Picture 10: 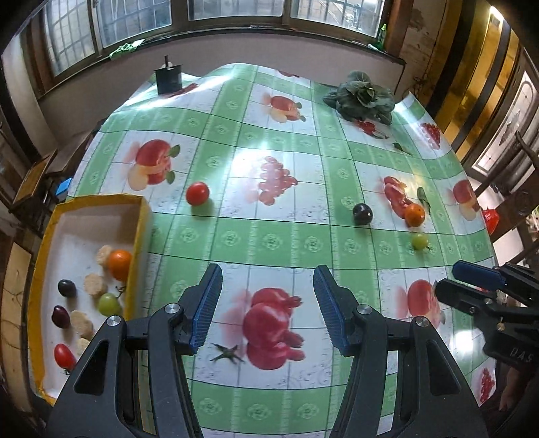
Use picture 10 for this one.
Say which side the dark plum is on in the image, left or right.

Right.

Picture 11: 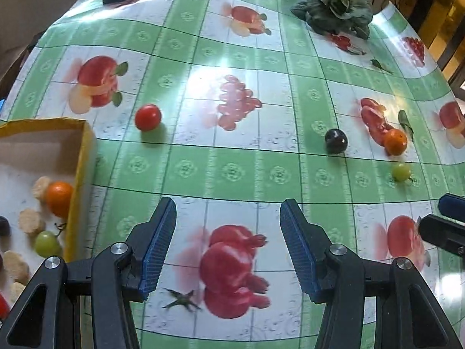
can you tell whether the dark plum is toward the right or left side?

Right.

